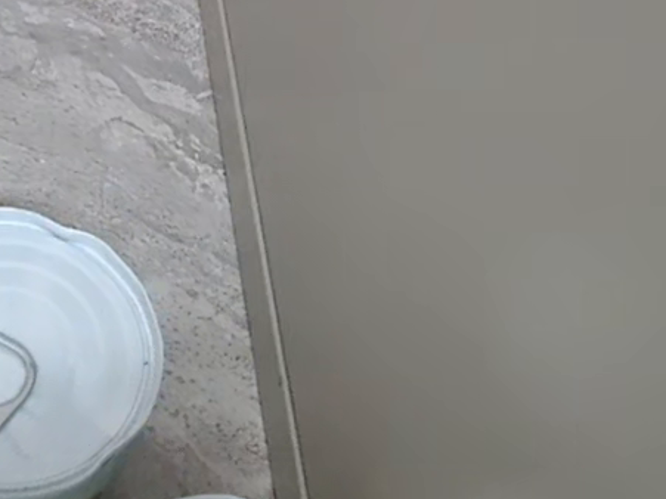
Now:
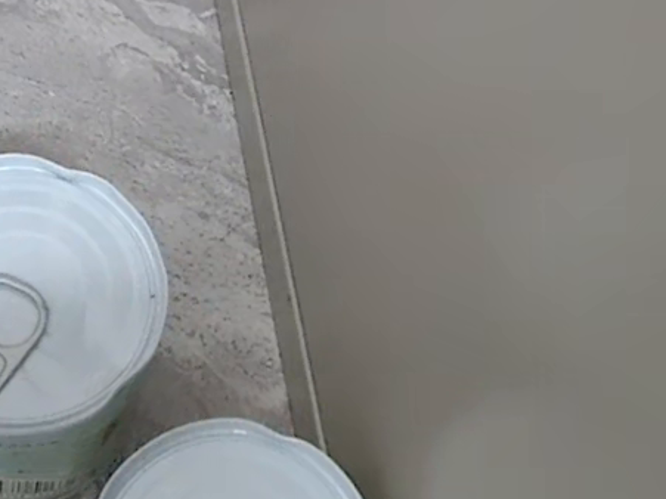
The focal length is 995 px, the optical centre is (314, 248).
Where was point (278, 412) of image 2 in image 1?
out of view
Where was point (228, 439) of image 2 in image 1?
out of view
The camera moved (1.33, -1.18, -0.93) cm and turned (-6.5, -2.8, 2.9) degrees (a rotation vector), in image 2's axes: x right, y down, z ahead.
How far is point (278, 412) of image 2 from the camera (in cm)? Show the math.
Match in image 1: out of view, so can't triangulate
Depth ≈ 32.5 cm
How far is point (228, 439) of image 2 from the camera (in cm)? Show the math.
Match in image 1: out of view, so can't triangulate
Depth ≈ 24.9 cm
